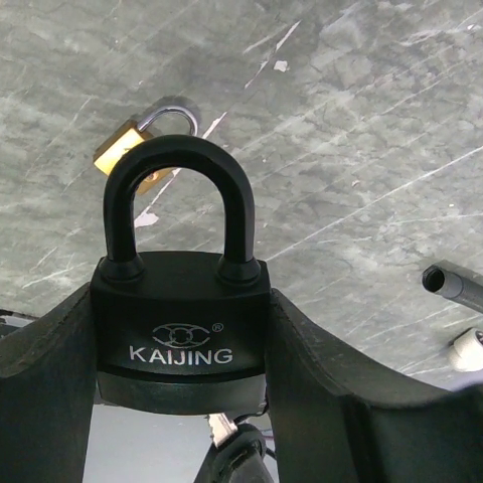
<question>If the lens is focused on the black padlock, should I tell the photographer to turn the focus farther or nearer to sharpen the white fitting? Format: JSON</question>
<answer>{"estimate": "farther"}</answer>
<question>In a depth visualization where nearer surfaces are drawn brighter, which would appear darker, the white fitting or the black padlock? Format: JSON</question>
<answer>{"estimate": "the white fitting"}</answer>
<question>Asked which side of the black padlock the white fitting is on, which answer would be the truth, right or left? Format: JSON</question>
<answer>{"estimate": "right"}</answer>
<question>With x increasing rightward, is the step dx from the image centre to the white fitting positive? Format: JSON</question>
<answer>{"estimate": "yes"}</answer>
